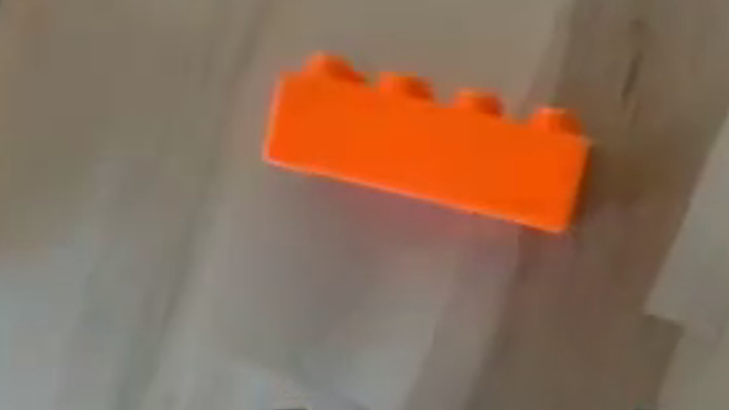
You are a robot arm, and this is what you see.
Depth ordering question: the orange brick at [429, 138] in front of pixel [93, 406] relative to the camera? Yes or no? yes
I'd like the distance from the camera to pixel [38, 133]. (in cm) The camera is 22.6cm from pixel [38, 133].
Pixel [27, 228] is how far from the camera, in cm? Its depth is about 22.7cm.
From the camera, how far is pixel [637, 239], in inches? 7.7in.
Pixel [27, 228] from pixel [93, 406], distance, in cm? That's roughly 4.9cm.
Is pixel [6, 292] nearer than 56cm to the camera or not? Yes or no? yes
